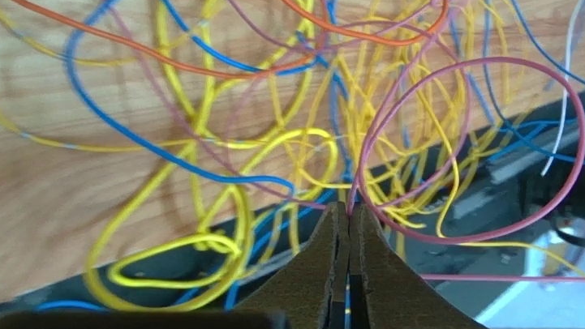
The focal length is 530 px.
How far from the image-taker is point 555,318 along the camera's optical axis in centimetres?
55.1

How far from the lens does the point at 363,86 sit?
10.47 inches

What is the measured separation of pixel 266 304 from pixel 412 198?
9.75 inches

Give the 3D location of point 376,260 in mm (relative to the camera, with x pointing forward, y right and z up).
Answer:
(97, 16, -18)

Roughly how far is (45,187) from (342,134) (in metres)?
0.14

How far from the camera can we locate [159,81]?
7.68 inches

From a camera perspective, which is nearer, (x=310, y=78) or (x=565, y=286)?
(x=310, y=78)

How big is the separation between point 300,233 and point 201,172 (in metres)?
0.08

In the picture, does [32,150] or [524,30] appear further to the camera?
[524,30]

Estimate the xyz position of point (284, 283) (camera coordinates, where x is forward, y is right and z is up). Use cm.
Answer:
(8.9, -0.1, -2.0)

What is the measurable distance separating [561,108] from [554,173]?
62 millimetres

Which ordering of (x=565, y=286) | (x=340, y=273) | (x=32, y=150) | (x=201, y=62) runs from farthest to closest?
(x=565, y=286)
(x=201, y=62)
(x=32, y=150)
(x=340, y=273)

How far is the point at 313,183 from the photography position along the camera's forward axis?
256mm

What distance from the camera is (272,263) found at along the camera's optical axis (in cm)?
25.5

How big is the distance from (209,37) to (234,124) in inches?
1.43

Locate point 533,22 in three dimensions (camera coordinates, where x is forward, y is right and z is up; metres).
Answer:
(0.383, 0.185, 0.109)

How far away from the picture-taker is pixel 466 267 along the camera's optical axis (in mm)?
378

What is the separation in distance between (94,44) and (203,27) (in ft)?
0.13

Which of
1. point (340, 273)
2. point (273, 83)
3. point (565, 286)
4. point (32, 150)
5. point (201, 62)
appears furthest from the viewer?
point (565, 286)

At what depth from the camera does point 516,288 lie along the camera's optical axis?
1.489ft

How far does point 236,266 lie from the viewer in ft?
0.76

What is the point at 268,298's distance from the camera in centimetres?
8.2

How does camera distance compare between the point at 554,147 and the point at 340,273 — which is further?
the point at 554,147
